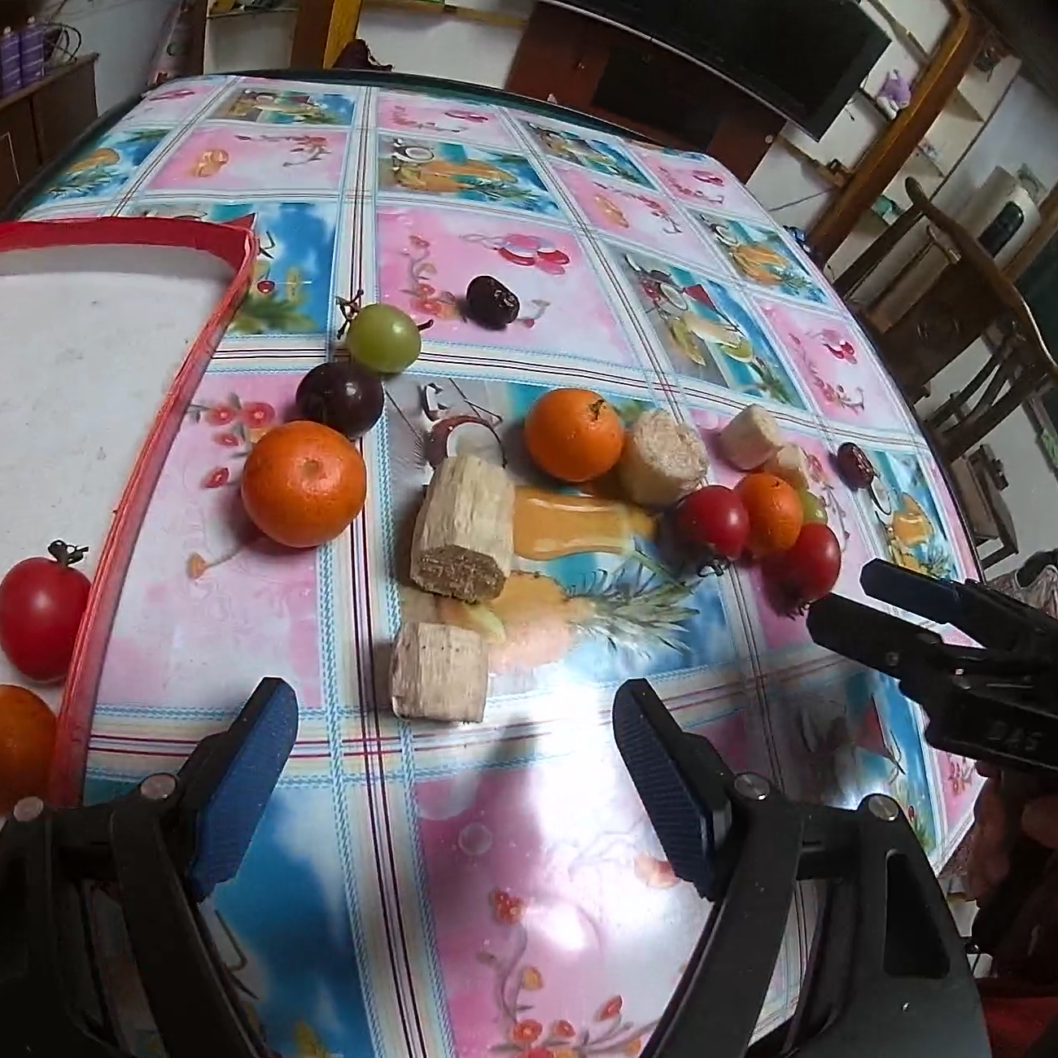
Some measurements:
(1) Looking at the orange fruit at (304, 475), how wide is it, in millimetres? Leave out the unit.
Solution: 34
